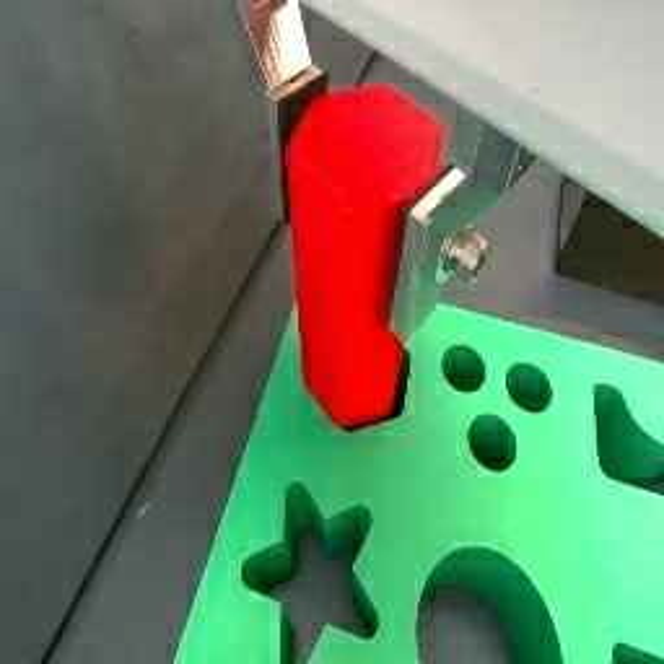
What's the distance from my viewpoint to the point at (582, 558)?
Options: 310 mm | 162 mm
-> 162 mm
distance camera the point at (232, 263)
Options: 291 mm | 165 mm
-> 291 mm
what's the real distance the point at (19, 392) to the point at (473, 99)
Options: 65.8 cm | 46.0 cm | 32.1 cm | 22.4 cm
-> 22.4 cm
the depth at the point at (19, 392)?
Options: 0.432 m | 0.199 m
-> 0.199 m
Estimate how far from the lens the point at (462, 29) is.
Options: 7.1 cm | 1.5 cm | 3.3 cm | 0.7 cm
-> 7.1 cm
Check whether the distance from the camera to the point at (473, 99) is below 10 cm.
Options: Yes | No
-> Yes
